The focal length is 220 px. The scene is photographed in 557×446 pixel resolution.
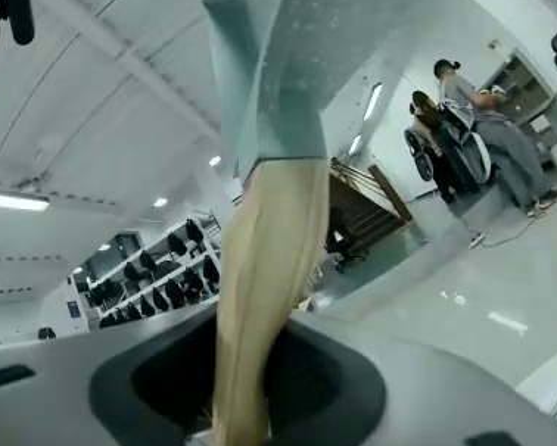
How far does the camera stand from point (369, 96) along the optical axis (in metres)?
4.03

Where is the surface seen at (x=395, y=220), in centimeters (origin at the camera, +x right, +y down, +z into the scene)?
(220.9, -2.5, 408.6)

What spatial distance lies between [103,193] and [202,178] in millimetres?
1398

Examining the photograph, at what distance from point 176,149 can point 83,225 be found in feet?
6.56

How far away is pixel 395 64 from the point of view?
3.05 m

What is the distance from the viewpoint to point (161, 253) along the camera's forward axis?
250.3 cm

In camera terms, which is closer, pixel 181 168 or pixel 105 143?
pixel 105 143

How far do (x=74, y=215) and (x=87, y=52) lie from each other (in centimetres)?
240.7

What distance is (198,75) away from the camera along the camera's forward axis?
1757 mm

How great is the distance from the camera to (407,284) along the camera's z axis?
7.612ft

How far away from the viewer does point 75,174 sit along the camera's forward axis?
184.0cm

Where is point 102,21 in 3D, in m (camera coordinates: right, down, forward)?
(-1.099, -1.292, 0.828)

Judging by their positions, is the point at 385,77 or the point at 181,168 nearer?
the point at 181,168

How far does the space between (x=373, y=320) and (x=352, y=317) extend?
296 millimetres

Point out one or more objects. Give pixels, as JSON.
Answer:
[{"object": "pale wooden handle", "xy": [271, 270]}]

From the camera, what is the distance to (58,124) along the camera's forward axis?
124.3 centimetres

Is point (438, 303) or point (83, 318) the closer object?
point (438, 303)

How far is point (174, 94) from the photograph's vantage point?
164.5 centimetres
